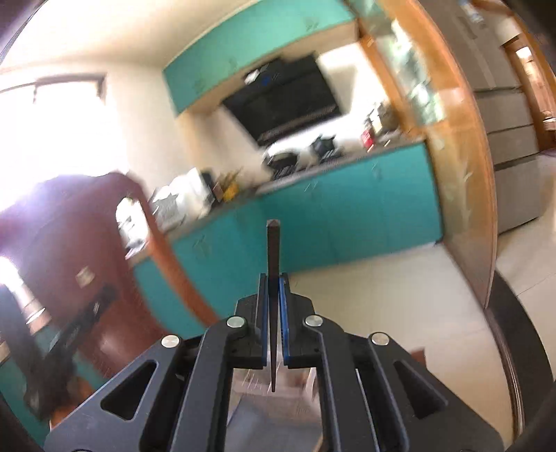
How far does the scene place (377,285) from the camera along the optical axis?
1267mm

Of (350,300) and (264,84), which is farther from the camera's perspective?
(264,84)

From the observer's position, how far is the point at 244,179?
2.188m

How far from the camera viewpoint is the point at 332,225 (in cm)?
155.3

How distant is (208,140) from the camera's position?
2042mm

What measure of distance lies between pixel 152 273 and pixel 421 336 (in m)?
1.245

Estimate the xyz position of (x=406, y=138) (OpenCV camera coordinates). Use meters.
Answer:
(0.924, -0.617, 1.210)

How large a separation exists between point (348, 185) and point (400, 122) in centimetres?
86.9

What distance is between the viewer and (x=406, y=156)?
1.196 metres

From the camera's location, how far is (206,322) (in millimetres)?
431

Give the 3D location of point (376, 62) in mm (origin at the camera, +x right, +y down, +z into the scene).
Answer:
(925, -1479, 1348)

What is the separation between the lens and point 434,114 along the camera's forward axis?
0.816 m

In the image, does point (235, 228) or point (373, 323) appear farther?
point (235, 228)

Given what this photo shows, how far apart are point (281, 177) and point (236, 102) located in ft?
2.638

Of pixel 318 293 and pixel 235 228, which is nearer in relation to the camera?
pixel 235 228

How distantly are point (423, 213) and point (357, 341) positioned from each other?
1.599 meters

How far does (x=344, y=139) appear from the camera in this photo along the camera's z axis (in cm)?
175.5
